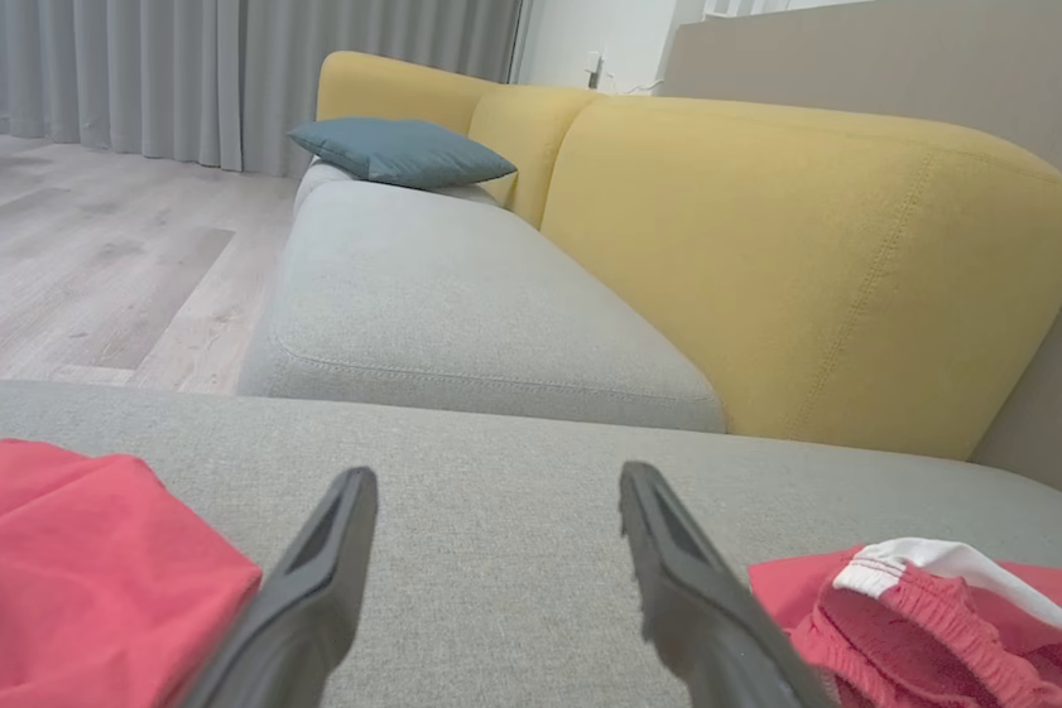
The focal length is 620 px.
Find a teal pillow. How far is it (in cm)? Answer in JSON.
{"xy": [407, 153], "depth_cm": 160.4}
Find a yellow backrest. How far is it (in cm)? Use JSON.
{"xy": [839, 247], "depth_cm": 65.9}
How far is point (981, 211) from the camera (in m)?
0.61
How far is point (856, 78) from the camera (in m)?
1.05
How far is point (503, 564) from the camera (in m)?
0.31
